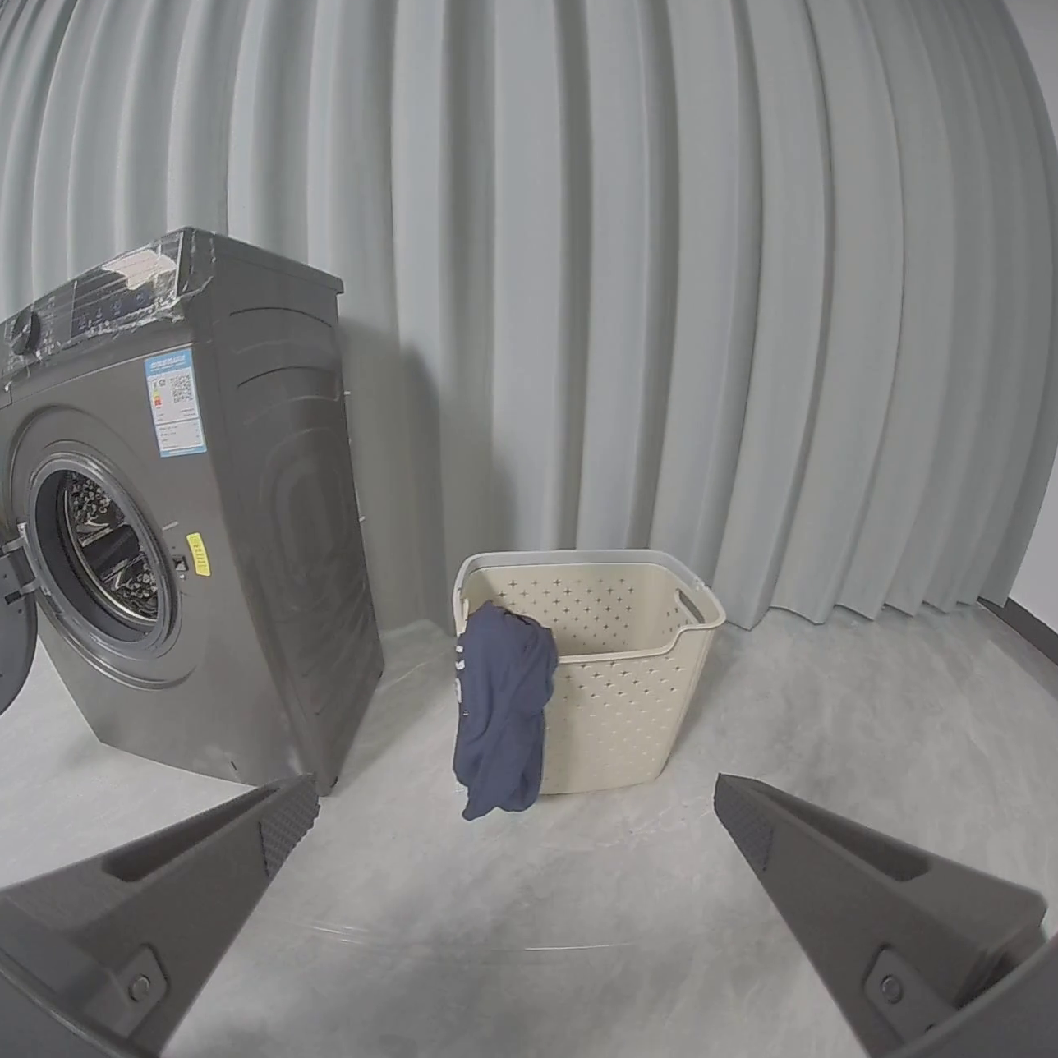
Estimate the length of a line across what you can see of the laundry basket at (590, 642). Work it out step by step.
Real size: about 41.8 cm
Edge pixels: (588, 551), (595, 790)
Size in pixels = sqrt((595 - 588)^2 + (790 - 551)^2) = 239 px
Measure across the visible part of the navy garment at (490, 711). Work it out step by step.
Real size: about 10.7 cm
Edge pixels: (458, 710), (545, 713)
Size in pixels = sqrt((545 - 458)^2 + (713 - 710)^2) = 87 px
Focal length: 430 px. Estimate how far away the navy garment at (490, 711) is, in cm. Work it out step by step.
Distance = focal length * real size / size in pixels = 430 * 10.7 / 87 = 52.9 cm
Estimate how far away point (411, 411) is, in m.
0.91
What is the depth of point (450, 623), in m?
1.08
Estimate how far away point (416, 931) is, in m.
0.47
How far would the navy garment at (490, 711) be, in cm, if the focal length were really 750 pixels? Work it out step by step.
Distance = focal length * real size / size in pixels = 750 * 10.7 / 87 = 92.2 cm
